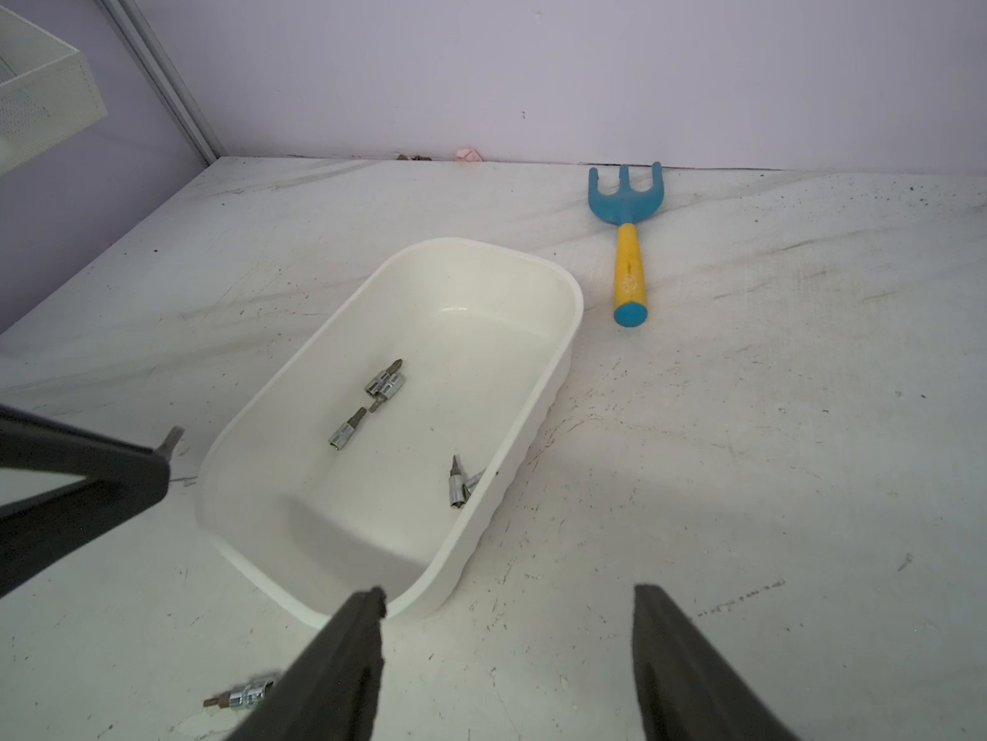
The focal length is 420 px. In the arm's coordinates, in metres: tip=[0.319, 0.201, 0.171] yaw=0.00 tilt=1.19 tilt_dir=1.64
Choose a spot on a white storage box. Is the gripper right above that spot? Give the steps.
White storage box: pixel (330, 523)
Spot straight below the gripper: (551, 699)
Offset right in the picture ≈ -0.139 m
Offset up in the picture ≈ 0.088 m
Picture right, in the arm's axes = (cos(yaw), sin(yaw)) = (cos(0.00), sin(0.00)) = (1.000, 0.000)
Picture up, in the arm's axes = (-sin(yaw), cos(yaw)) = (0.000, 1.000)
Move = offset right · picture right + offset up · picture up = -0.139 · (1.000, 0.000) + 0.088 · (0.000, 1.000) = (-0.139, 0.088) m
Goal = tip + move = (0.319, 0.201) + (-0.139, 0.088) = (0.180, 0.289) m
Length of the move = √((-0.139)² + 0.088²) = 0.165 m
Lined up (within 0.02 m)? 0.165 ≥ 0.02, so no
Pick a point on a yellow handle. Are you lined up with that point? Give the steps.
Yellow handle: pixel (628, 274)
Spot straight below the gripper: (551, 699)
Offset right in the picture ≈ 0.082 m
Offset up in the picture ≈ 0.256 m
Picture right, in the arm's axes = (cos(yaw), sin(yaw)) = (cos(0.00), sin(0.00)) = (1.000, 0.000)
Picture up, in the arm's axes = (-sin(yaw), cos(yaw)) = (0.000, 1.000)
Move = offset right · picture right + offset up · picture up = 0.082 · (1.000, 0.000) + 0.256 · (0.000, 1.000) = (0.082, 0.256) m
Goal = tip + move = (0.319, 0.201) + (0.082, 0.256) = (0.401, 0.457) m
Length of the move = √(0.082² + 0.256²) = 0.269 m
Lined up (within 0.02 m)? 0.269 ≥ 0.02, so no
